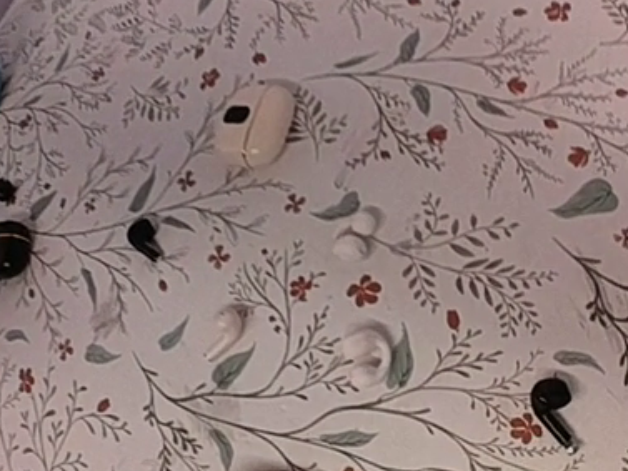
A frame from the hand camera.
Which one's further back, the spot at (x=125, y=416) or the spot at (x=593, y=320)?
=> Depth comparison of the spot at (x=125, y=416) and the spot at (x=593, y=320): the farther is the spot at (x=125, y=416).
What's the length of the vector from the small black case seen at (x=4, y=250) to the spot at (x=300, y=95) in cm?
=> In the real scene, the small black case seen at (x=4, y=250) and the spot at (x=300, y=95) are separated by 25.0 centimetres, point to point.
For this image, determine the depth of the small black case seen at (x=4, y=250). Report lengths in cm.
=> The camera sees the small black case seen at (x=4, y=250) at a depth of 39.0 centimetres.
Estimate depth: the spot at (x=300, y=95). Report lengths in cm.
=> The spot at (x=300, y=95) is at a depth of 34.7 centimetres.
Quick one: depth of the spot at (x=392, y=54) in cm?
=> From the lens, the spot at (x=392, y=54) is about 33.2 centimetres away.
